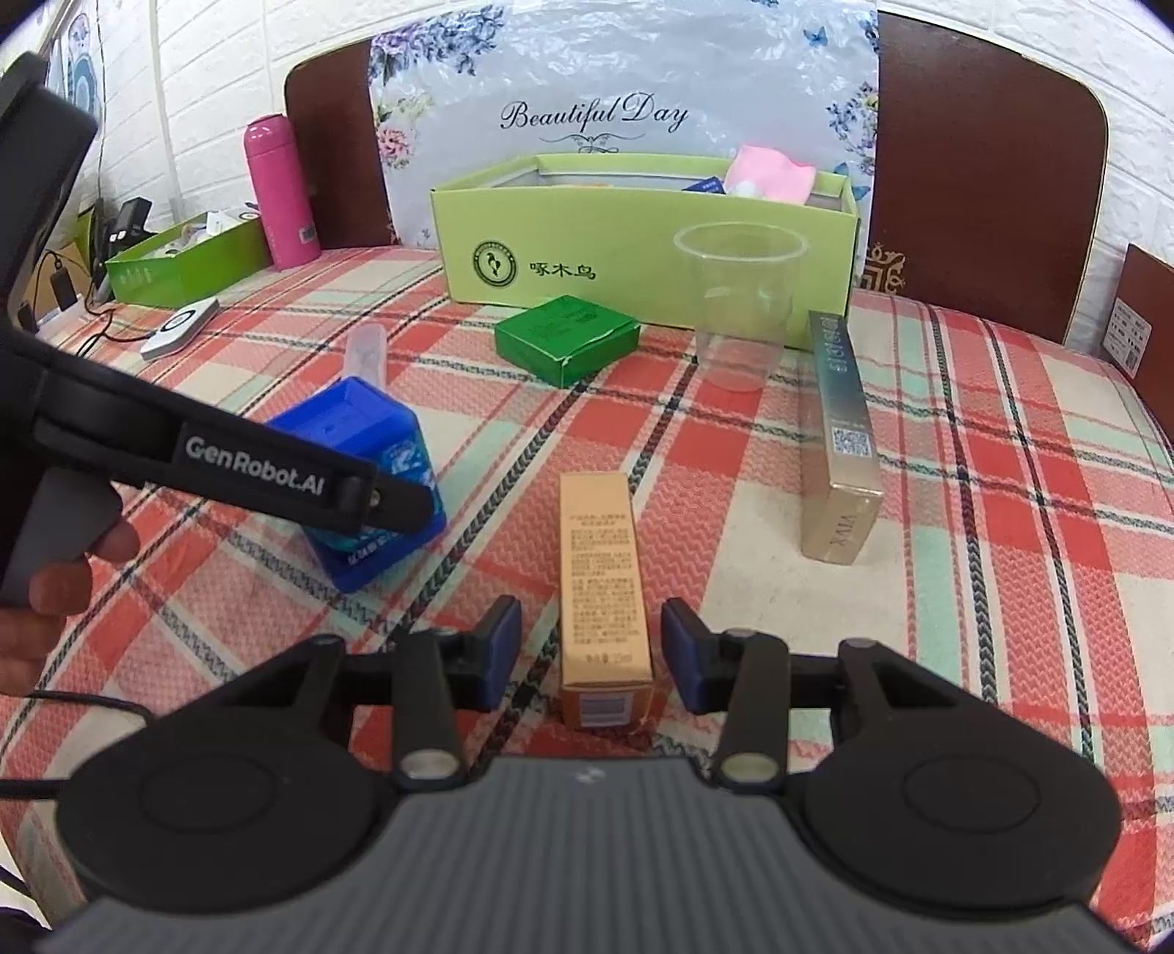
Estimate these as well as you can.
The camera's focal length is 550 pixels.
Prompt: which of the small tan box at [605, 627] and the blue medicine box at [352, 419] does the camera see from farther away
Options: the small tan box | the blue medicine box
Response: the blue medicine box

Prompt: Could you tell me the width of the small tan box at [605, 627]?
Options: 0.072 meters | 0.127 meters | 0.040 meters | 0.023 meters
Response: 0.023 meters

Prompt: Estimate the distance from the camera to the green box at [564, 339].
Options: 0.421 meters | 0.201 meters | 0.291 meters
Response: 0.291 meters

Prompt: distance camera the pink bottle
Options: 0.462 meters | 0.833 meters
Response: 0.462 meters

